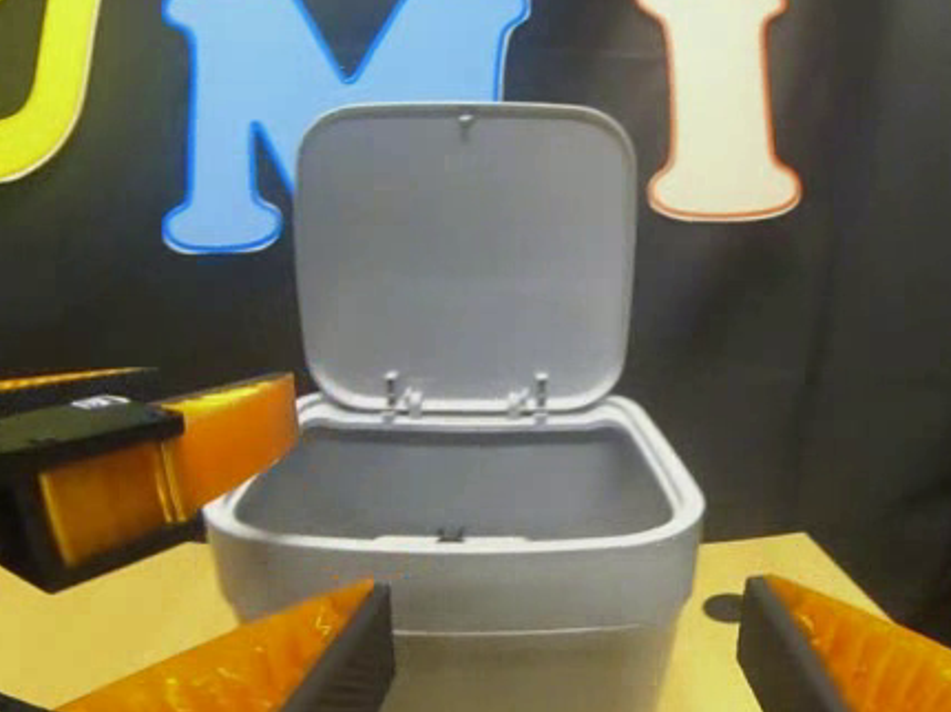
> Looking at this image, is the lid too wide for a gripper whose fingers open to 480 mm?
No.
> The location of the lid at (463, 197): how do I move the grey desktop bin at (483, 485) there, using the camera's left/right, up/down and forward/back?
Left: 5 mm, then up: 199 mm, then back: 41 mm.
